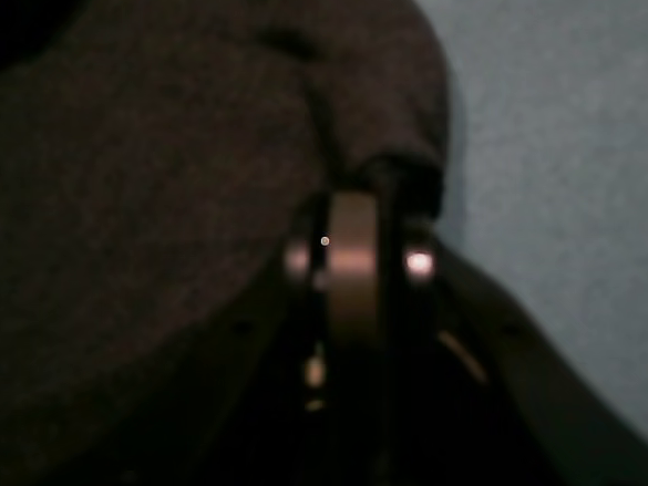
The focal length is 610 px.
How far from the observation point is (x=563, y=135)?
0.113 metres

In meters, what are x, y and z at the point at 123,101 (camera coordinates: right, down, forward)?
(-0.051, -0.037, 0.164)

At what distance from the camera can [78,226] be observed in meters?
0.159

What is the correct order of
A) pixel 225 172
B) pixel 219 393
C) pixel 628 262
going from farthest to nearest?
pixel 225 172, pixel 628 262, pixel 219 393

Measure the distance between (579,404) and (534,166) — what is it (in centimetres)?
5.9

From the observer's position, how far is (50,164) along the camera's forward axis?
0.169 m

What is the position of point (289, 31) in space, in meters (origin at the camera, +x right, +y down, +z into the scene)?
(-0.007, -0.048, 0.143)

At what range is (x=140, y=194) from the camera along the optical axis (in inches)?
6.07

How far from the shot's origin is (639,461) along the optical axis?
5.8cm

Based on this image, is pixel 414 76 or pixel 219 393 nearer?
pixel 219 393

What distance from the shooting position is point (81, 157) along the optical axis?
0.165 m

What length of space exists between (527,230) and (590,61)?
36 millimetres

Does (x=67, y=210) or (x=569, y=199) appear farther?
(x=67, y=210)

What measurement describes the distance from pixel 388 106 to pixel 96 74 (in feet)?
0.296

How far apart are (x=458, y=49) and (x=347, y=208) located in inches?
1.98

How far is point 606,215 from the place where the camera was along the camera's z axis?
10.5 centimetres

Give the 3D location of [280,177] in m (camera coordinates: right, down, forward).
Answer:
(-0.009, -0.014, 0.138)

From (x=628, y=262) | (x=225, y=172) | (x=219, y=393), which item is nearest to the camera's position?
(x=219, y=393)

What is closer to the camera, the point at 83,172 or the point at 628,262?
the point at 628,262

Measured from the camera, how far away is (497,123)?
119 millimetres

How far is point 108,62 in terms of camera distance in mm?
170

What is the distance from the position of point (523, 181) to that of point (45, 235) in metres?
0.120

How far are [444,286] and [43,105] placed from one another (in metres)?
0.134
